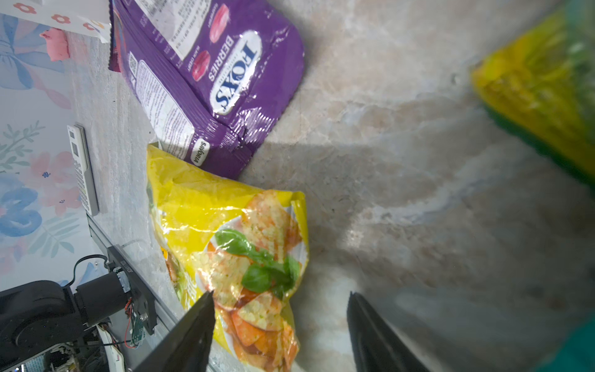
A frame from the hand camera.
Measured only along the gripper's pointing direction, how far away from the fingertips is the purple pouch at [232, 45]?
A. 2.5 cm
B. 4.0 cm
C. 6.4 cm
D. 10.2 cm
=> C. 6.4 cm
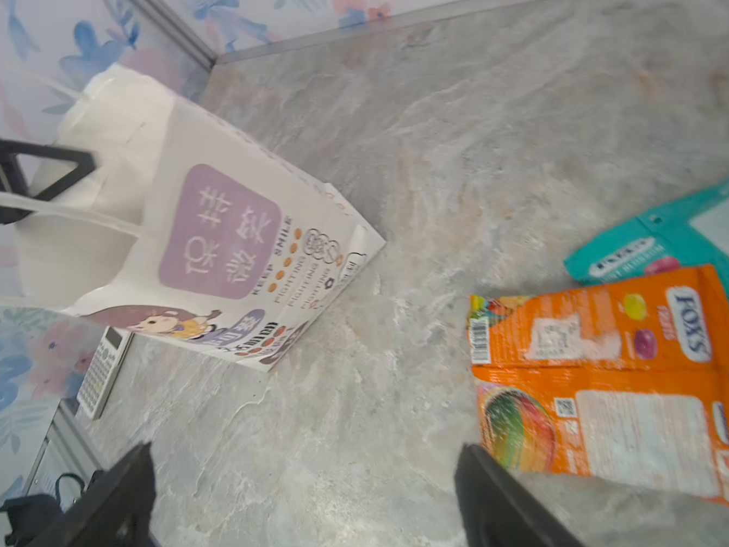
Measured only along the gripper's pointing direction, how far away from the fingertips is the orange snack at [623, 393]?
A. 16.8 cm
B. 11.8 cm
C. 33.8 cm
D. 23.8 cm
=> B. 11.8 cm
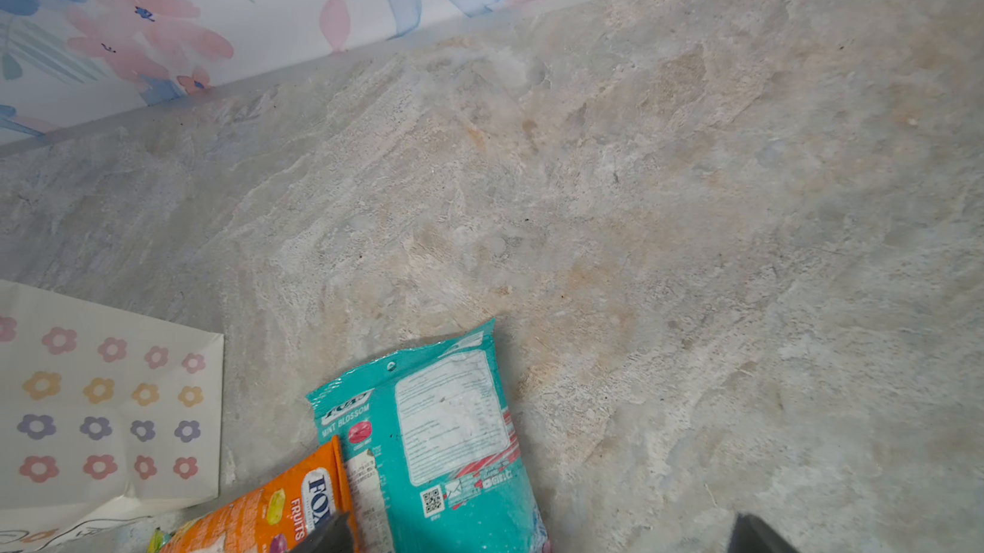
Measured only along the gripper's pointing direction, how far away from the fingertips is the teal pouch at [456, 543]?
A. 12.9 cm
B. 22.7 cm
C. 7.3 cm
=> C. 7.3 cm
